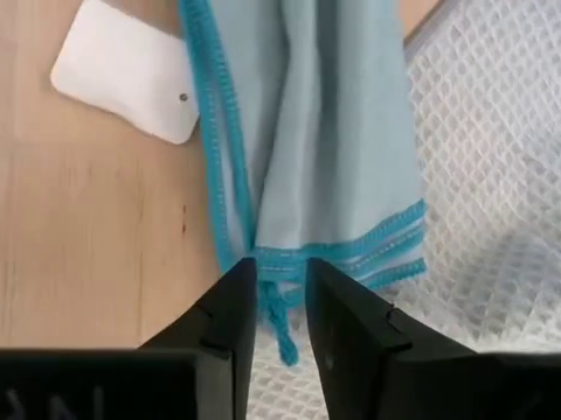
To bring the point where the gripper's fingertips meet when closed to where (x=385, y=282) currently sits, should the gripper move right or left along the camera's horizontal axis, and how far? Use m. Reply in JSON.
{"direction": "right", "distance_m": 0.044}

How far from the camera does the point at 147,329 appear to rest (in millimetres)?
146

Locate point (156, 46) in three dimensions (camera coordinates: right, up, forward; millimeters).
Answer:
(-46, 60, 136)

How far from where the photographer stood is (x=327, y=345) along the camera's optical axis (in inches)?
3.31

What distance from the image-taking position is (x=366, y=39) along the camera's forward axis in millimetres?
148

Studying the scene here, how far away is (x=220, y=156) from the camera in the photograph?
0.141 metres

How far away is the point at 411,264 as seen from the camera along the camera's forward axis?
172mm

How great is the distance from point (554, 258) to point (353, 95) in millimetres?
120

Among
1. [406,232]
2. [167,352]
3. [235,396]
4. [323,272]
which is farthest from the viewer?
[406,232]

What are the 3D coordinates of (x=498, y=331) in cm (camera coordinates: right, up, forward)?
(9.3, -5.3, 16.9)

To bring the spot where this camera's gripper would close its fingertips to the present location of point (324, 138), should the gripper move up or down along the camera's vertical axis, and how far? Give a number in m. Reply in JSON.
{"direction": "up", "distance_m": 0.048}

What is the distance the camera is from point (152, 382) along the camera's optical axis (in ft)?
0.112

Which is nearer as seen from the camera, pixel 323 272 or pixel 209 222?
pixel 323 272

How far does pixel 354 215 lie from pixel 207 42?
8.5cm

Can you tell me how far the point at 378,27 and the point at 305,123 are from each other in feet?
0.160

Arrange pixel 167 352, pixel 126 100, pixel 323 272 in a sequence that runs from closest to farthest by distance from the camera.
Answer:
1. pixel 167 352
2. pixel 323 272
3. pixel 126 100

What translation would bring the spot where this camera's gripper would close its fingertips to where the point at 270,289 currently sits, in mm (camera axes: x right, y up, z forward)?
(-5, -11, 37)

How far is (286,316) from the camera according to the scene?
0.154 meters

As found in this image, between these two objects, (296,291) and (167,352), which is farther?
(296,291)

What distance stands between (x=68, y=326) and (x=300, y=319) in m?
0.090

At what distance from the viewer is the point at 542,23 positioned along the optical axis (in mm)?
203

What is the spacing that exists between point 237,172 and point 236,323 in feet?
0.275

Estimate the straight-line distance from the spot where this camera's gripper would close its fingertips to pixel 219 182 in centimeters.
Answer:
4.9

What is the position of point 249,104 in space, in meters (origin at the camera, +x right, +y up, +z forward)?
(-0.012, 0.040, 0.144)

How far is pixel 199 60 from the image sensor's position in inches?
5.45

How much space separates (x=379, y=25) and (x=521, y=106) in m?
0.102
